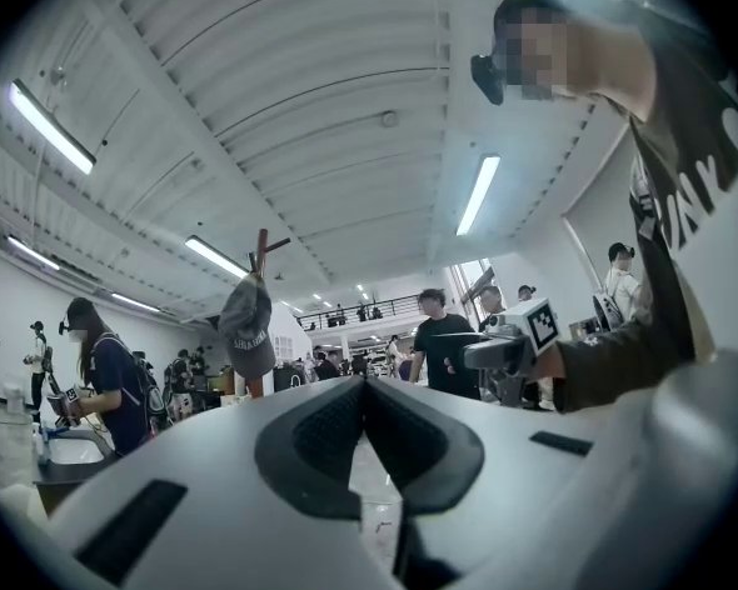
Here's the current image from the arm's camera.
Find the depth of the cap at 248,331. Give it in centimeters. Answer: 39.5 centimeters.
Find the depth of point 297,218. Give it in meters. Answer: 2.036 meters.
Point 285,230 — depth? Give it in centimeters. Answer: 209.1 centimeters.
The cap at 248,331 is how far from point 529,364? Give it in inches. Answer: 21.2 inches.
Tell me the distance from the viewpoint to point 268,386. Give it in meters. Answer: 3.076 meters.
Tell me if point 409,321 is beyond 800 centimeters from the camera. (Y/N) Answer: N.
